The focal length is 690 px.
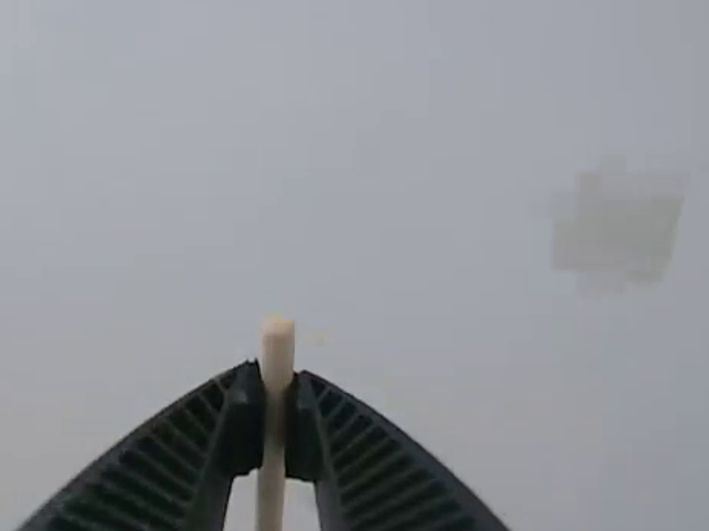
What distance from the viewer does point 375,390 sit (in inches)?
16.64

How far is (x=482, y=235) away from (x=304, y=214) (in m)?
0.109

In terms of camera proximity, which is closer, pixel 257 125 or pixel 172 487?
pixel 172 487

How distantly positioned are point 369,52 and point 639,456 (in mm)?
274

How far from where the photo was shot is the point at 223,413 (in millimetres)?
111

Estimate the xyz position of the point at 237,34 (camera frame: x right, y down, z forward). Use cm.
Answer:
(-7.5, -14.8, 43.7)

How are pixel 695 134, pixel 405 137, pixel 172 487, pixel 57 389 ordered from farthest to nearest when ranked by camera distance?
1. pixel 57 389
2. pixel 405 137
3. pixel 695 134
4. pixel 172 487

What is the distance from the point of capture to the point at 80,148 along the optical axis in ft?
1.522

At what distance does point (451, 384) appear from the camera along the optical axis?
0.410 metres

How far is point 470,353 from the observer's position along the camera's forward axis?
0.407 meters

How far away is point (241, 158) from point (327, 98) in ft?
0.220

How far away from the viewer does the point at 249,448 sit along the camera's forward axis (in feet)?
0.388

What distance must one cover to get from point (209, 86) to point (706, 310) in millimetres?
316

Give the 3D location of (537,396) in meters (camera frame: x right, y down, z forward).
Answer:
(0.103, 0.074, 0.397)

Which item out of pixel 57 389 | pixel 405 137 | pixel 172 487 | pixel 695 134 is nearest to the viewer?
pixel 172 487

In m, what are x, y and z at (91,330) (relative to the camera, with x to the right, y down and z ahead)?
(-0.180, 0.045, 0.468)

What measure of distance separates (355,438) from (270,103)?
35.4 cm

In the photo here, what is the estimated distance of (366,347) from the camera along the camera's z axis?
0.423 metres

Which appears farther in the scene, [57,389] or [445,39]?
[57,389]

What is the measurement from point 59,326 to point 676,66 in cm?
41.4

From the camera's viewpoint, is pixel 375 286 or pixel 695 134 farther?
pixel 375 286

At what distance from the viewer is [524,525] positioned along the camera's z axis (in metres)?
0.404

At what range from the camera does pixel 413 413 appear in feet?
1.369
